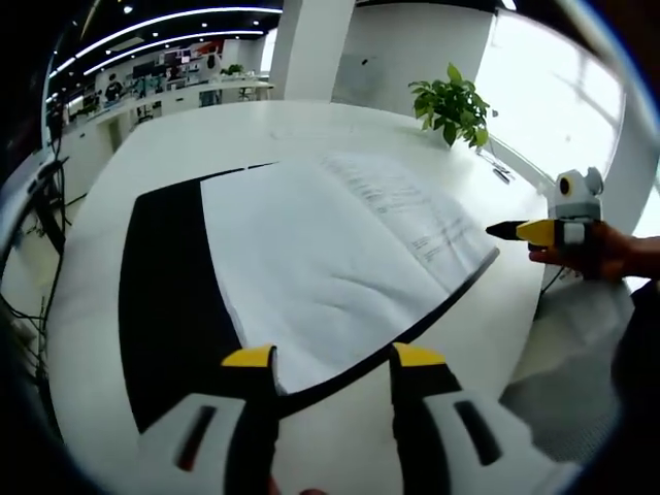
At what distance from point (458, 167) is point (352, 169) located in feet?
1.51

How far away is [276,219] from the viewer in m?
0.23

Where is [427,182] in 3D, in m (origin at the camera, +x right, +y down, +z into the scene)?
(0.190, -0.131, 0.391)

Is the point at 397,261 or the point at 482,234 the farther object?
the point at 482,234

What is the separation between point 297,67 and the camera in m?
1.95

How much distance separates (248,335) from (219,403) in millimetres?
92

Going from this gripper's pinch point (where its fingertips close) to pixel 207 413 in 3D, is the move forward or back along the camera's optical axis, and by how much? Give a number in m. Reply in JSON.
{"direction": "back", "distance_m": 0.069}

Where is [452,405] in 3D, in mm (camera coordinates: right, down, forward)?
(38, 50, 47)

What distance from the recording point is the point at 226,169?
11.90 inches

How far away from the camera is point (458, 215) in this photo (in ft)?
1.03

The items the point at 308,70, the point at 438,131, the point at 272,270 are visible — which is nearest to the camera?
the point at 272,270

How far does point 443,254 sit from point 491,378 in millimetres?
156

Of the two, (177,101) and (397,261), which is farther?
(177,101)

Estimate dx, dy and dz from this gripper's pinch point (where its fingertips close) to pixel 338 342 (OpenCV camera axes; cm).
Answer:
(0.1, 1.2, 3.4)

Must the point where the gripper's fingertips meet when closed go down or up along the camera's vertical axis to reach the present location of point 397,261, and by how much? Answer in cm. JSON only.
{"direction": "up", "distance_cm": 4.5}

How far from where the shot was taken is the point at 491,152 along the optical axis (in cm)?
166.7

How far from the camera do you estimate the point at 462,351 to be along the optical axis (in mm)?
160

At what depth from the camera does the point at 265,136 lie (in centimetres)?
43.0

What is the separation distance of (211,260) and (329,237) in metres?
0.12

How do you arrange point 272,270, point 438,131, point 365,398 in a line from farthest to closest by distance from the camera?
point 438,131 > point 272,270 > point 365,398

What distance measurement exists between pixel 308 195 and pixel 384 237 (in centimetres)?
10.9

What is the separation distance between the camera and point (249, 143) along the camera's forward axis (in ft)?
1.27

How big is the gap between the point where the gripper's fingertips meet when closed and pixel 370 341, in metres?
0.05

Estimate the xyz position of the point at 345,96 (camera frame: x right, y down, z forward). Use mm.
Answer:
(218, -2395, 2831)

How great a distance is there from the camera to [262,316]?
0.15 m

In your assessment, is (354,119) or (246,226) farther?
(354,119)

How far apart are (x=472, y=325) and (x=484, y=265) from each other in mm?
115
